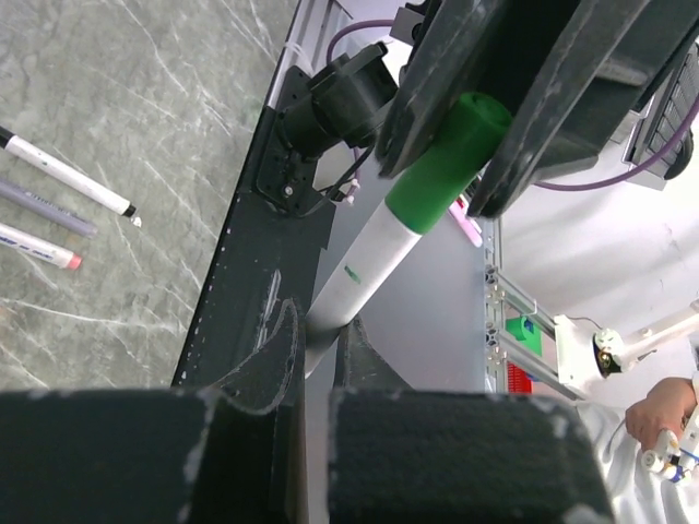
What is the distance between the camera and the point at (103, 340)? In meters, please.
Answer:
0.318 m.
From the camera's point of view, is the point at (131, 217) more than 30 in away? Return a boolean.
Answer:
False
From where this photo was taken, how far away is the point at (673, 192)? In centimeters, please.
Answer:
104.7 cm.
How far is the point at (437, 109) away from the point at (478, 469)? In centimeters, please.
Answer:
5.5 cm.
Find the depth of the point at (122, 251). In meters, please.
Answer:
0.344 m.
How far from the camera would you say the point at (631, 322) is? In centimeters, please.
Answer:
161.6 cm.
